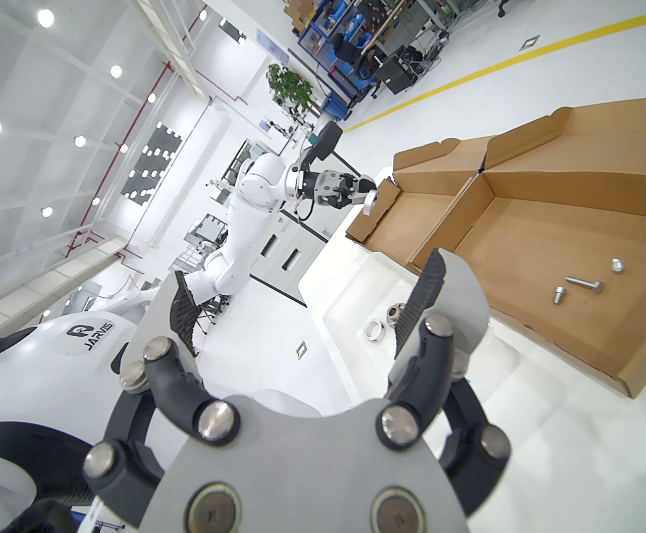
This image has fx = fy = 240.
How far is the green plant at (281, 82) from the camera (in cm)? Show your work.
True span ≈ 101.6 cm
Edge pixels: (266, 74), (310, 98)
Span in the image = √((310 - 266)² + (98 - 74)²) = 50 px
Depth = focal length · true span / span in the image = 240 · 101.6 / 50 = 487.7 cm
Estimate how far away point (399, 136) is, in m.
2.833
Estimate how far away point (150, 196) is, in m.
5.526
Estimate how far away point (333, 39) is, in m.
3.864
